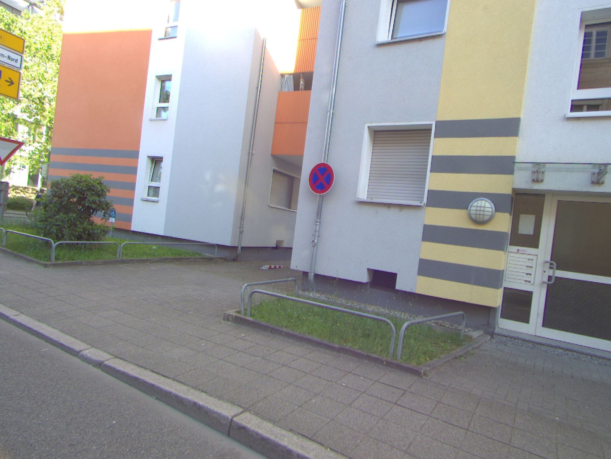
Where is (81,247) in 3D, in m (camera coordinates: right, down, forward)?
(-5.44, 0.43, 9.46)

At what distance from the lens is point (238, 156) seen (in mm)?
12010

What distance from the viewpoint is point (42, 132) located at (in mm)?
37166

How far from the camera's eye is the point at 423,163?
658cm

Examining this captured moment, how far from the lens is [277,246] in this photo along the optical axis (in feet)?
48.7

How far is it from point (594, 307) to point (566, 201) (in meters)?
1.54

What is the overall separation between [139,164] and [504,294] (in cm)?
1274

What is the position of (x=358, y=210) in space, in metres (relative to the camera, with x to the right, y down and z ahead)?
(0.97, -0.34, 6.90)

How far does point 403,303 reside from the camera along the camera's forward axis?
6.46 metres

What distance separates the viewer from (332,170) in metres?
7.04

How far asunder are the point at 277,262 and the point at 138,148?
644 centimetres

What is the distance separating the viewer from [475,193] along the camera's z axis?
579 cm

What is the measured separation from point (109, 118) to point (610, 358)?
16.4 meters

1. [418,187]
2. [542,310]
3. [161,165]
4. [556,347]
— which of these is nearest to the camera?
[556,347]

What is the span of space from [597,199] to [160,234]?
486 inches

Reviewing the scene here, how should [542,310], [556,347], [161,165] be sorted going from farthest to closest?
[161,165] → [542,310] → [556,347]

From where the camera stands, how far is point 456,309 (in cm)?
599

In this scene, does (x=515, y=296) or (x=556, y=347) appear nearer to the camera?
(x=556, y=347)

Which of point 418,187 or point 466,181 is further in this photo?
point 418,187

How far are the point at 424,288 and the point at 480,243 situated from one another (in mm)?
1115

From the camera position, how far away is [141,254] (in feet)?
33.5

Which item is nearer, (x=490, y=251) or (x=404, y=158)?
(x=490, y=251)

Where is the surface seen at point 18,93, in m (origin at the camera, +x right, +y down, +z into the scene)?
(-7.60, -3.46, 10.49)
